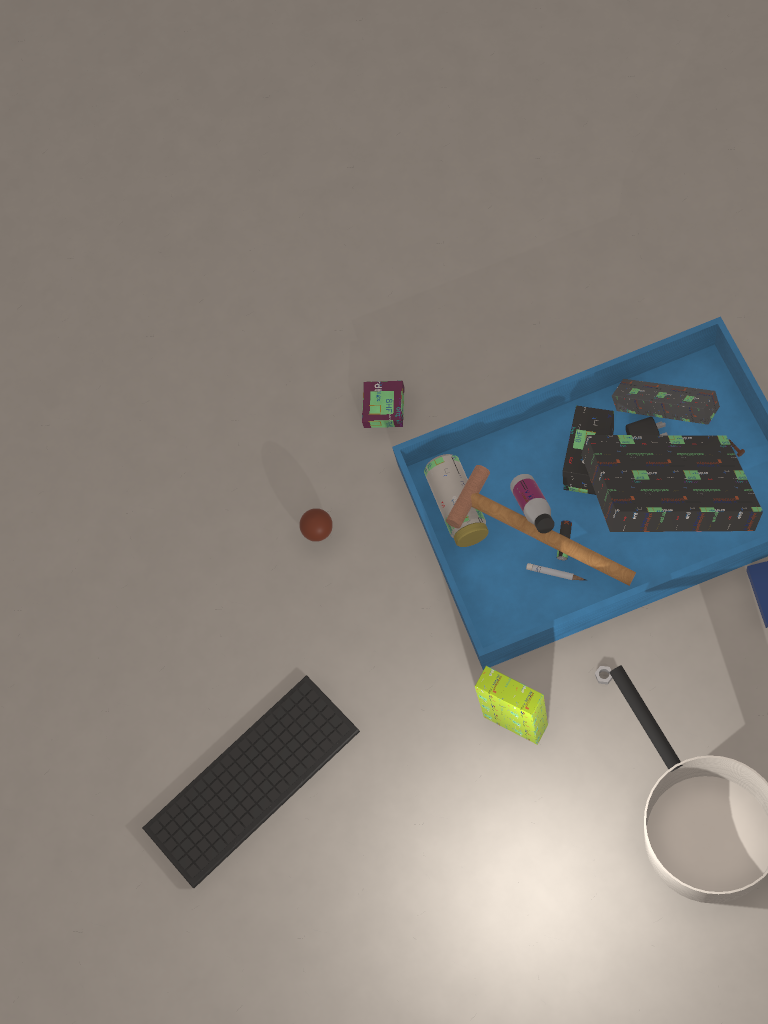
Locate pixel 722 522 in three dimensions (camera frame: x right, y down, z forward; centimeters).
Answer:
(53.3, 1.7, 229.0)

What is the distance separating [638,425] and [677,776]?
59.8 centimetres

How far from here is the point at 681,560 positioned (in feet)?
7.825

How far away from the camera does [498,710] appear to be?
2.229m

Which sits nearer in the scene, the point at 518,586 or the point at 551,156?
the point at 518,586

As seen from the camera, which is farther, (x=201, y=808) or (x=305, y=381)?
(x=305, y=381)

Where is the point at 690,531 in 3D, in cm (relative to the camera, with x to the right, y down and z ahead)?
(48.3, 3.1, 229.4)

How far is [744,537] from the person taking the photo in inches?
93.91

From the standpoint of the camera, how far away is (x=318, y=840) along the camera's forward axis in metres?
2.293

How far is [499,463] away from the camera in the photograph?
2499mm

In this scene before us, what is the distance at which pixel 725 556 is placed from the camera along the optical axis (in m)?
2.302

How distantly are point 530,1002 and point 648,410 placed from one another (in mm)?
970

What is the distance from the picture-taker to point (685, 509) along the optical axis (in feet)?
7.428

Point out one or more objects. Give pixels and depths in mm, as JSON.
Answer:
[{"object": "box", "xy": [666, 401], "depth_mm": 2410}, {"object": "bottle", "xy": [532, 502], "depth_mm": 2359}]

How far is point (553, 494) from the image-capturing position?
2.462 m

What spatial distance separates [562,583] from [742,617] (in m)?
0.293

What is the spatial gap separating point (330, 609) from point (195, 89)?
3.776ft

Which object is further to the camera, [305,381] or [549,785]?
[305,381]
